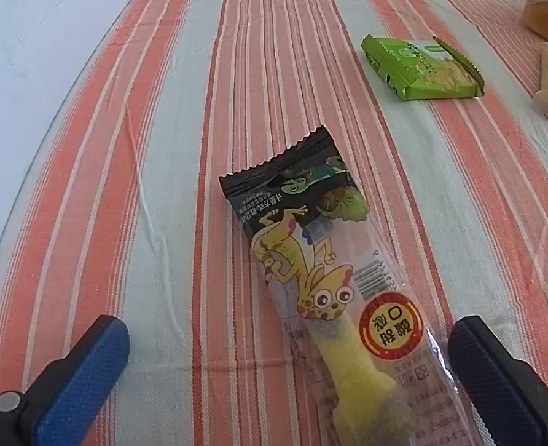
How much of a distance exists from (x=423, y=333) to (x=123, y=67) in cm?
20.9

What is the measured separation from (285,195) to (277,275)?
2.7 cm

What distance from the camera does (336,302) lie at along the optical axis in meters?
0.104

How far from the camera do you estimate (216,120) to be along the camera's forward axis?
16.9 centimetres

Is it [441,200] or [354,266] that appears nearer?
[354,266]

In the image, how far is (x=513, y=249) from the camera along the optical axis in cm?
12.6

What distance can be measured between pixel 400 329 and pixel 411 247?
0.132 ft

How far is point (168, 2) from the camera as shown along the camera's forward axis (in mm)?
256

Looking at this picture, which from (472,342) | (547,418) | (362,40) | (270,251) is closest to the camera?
(547,418)

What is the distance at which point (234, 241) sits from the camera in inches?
5.22

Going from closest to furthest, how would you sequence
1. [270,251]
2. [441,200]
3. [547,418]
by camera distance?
[547,418]
[270,251]
[441,200]

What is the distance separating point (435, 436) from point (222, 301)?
77mm

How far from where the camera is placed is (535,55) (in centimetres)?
21.4

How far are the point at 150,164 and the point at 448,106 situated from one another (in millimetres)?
149

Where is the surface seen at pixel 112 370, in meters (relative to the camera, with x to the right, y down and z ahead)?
(-0.048, 0.043, 0.099)

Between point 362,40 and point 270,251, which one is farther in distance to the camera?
point 362,40

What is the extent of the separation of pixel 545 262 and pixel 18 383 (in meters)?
0.202

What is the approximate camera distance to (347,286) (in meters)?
0.105

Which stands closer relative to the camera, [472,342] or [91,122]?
[472,342]

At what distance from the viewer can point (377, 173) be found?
0.487 ft

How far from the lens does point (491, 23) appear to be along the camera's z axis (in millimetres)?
238

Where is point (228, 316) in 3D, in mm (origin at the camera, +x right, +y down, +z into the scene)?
(-15, 30, 117)

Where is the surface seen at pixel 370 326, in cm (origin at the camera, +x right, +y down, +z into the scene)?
(2.6, 2.9, 9.9)
